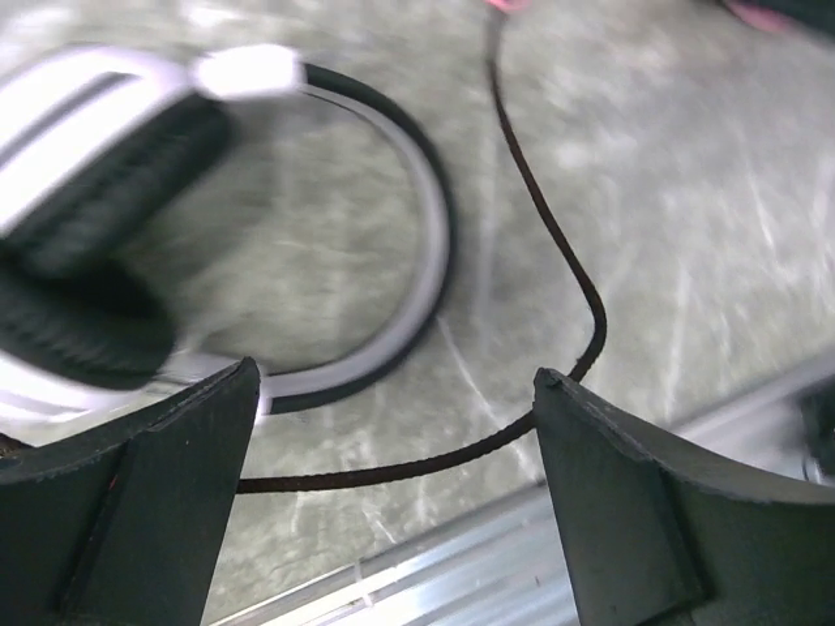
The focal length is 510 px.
Quick question, how long is the ear cup near (137,176)?
a: 83 mm
b: 138 mm
a
Compute the depth of the headset near (111,129) in camera coordinates.
a: 299 mm
b: 156 mm
b
